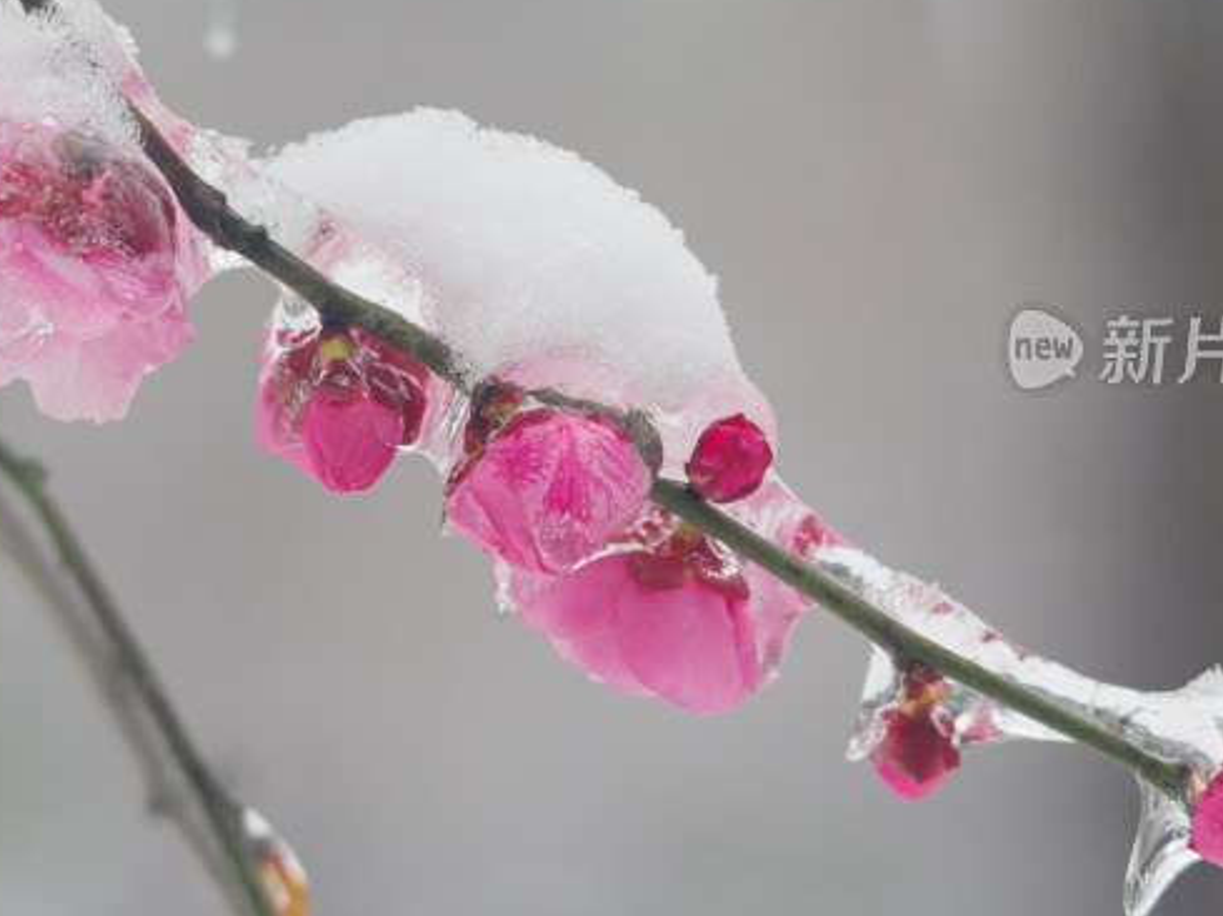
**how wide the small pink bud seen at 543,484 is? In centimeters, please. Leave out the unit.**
1.2

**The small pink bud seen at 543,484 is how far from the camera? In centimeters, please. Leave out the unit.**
8.9

